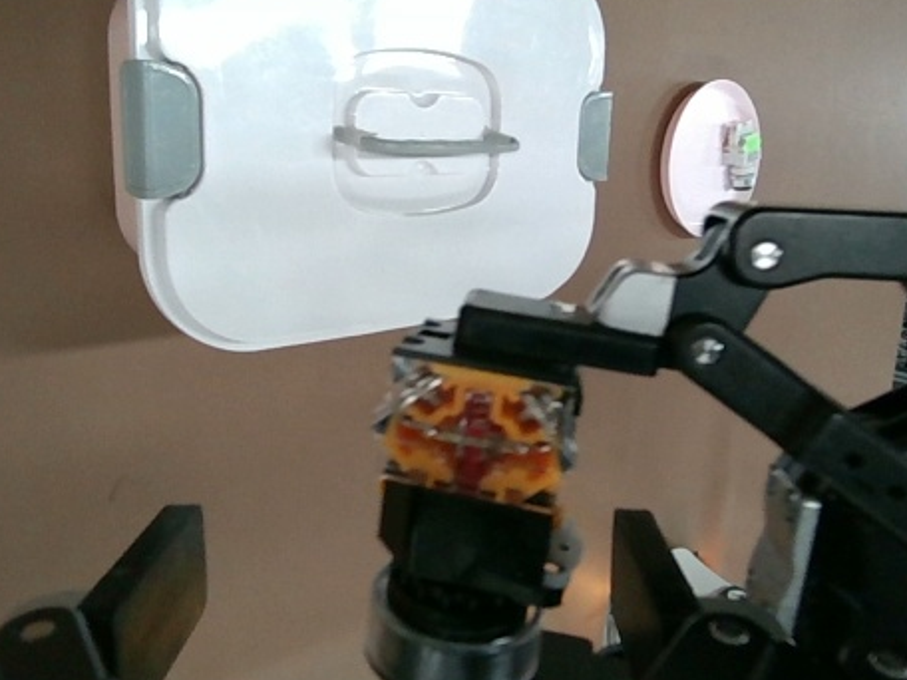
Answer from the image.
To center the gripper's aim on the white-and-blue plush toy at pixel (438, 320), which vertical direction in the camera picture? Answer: Not in this picture.
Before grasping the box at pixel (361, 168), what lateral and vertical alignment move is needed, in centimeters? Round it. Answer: left: 4 / up: 9
